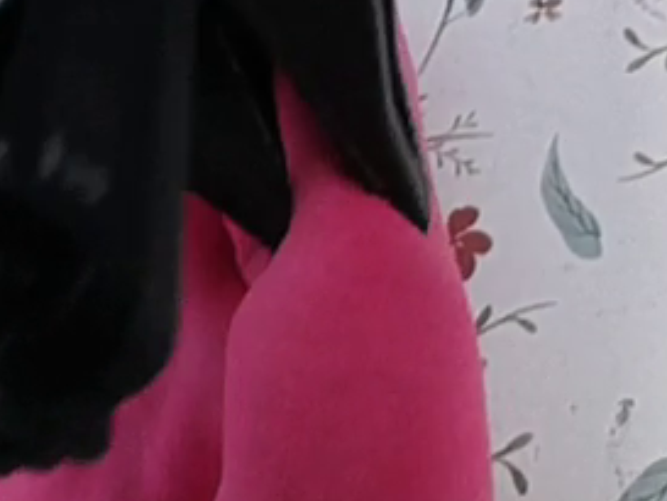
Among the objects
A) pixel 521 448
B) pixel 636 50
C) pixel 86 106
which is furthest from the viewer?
pixel 636 50

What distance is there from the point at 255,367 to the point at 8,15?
9.4 cm

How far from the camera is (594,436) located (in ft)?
0.535

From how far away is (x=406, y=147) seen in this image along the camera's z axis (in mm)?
145

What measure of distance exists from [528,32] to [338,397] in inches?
4.68

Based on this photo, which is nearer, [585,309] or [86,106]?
[86,106]

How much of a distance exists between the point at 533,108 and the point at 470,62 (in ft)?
0.076

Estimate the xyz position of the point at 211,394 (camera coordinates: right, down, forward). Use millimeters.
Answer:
(-27, 32, 180)

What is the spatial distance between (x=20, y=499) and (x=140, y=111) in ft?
0.505

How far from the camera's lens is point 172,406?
0.594ft

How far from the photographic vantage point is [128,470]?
17.9 centimetres

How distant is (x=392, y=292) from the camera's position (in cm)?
14.4

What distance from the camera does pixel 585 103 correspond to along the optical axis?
19.2 cm

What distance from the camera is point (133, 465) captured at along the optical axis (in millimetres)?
180

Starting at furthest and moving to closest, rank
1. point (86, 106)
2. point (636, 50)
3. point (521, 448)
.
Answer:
point (636, 50), point (521, 448), point (86, 106)

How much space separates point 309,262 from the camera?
0.146m

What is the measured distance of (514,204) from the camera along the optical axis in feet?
0.624

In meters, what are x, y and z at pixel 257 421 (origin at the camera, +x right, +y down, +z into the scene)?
(-0.012, 0.028, 0.134)

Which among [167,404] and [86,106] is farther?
[167,404]

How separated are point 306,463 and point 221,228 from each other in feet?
0.243

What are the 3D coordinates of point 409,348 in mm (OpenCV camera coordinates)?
(13, 16, 139)

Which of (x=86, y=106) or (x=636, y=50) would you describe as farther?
(x=636, y=50)

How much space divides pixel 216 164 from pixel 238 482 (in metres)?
0.055
